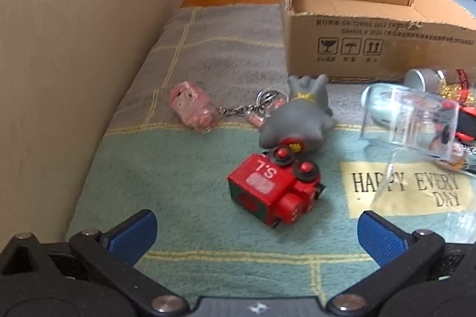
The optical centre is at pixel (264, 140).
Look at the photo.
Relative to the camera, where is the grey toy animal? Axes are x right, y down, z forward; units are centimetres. (3.0, -1.1, 22.1)
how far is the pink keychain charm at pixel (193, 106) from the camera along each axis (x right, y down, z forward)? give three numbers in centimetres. (-5.6, -3.0, 26.6)
